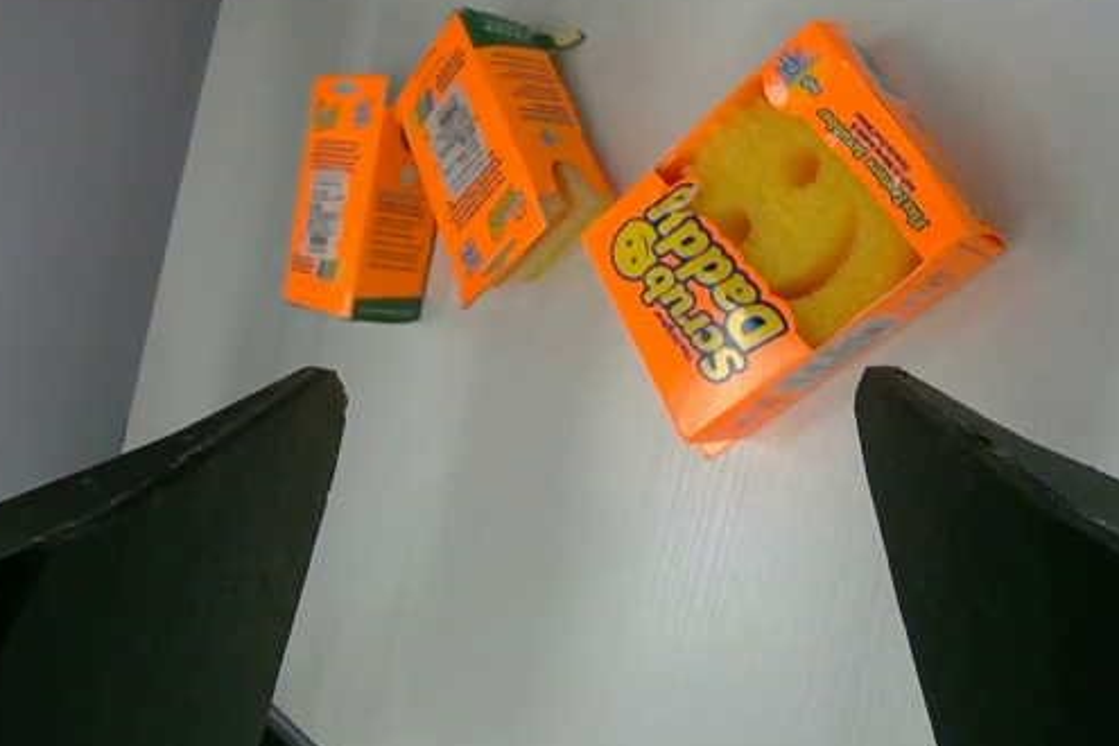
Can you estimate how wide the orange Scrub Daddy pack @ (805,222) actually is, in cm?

13.5 centimeters

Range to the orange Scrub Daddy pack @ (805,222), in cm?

32.3 centimeters

